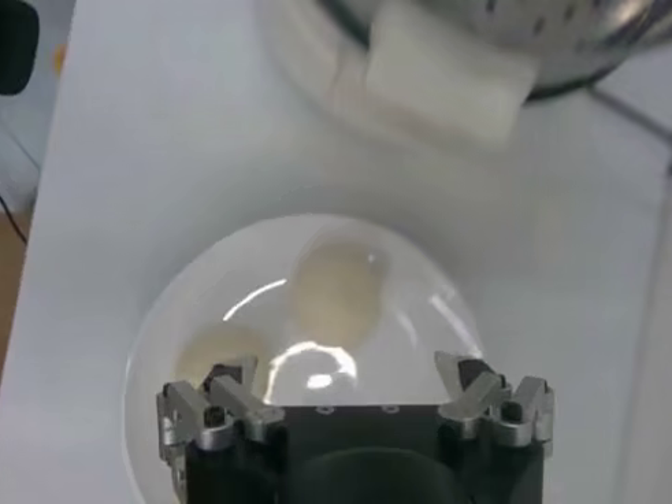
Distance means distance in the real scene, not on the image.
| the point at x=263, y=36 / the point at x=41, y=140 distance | 0.623 m |
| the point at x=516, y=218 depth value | 0.439 m |
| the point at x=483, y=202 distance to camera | 0.431 m |
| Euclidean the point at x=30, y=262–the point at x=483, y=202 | 0.395 m |
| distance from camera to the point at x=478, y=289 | 0.430 m |
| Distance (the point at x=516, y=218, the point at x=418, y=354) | 0.162 m |
